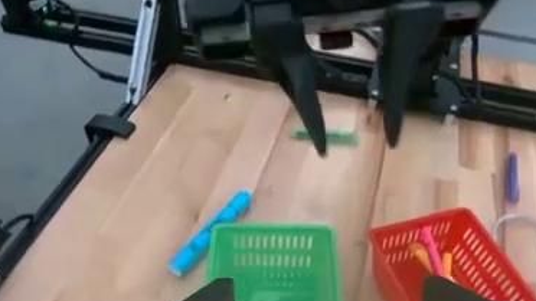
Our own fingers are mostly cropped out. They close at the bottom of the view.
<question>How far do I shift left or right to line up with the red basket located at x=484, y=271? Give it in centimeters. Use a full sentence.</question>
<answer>The side offset from the fingertips to the red basket located at x=484, y=271 works out to 18 centimetres to the right.</answer>
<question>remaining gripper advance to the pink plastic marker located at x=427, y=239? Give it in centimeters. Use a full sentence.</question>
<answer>In the gripper's forward direction, the gap from the tips to the pink plastic marker located at x=427, y=239 measures 32 centimetres.</answer>
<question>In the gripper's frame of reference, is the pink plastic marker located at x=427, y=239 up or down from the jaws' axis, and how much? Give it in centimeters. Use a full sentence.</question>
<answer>The gripper's vertical error to the pink plastic marker located at x=427, y=239, expressed in its own frame, is 12 centimetres down.</answer>
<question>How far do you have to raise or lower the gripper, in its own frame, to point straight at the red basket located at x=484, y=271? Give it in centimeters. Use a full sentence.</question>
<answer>The TCP, moving up or down in the gripper's frame to center on the red basket located at x=484, y=271, needs to go 15 centimetres down.</answer>
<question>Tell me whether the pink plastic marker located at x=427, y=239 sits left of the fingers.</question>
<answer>no</answer>
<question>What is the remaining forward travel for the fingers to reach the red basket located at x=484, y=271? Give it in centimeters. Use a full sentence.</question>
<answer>The approach-axis offset between the TCP and the red basket located at x=484, y=271 is 30 centimetres.</answer>
